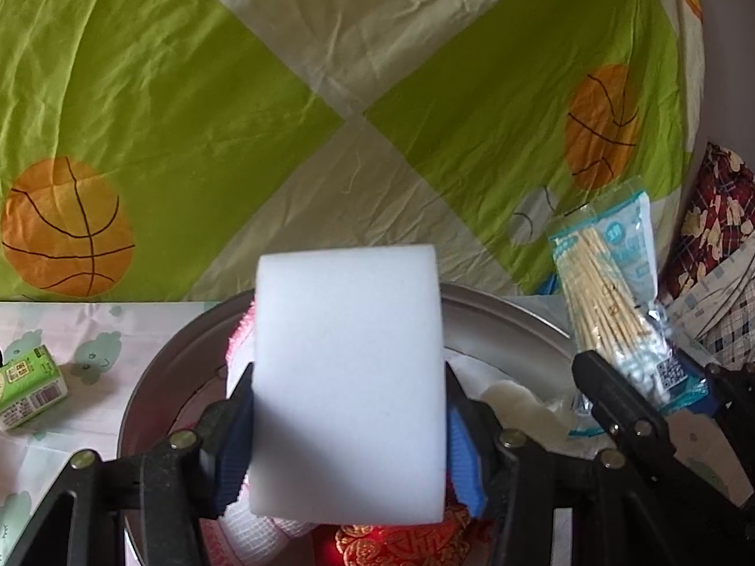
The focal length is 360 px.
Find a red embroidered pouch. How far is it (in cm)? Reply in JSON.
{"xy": [405, 558], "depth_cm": 11.0}
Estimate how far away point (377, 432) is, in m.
0.092
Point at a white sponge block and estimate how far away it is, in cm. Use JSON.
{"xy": [349, 383], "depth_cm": 9.7}
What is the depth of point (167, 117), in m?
0.209
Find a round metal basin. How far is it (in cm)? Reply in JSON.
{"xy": [509, 314], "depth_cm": 24.4}
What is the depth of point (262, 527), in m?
0.106
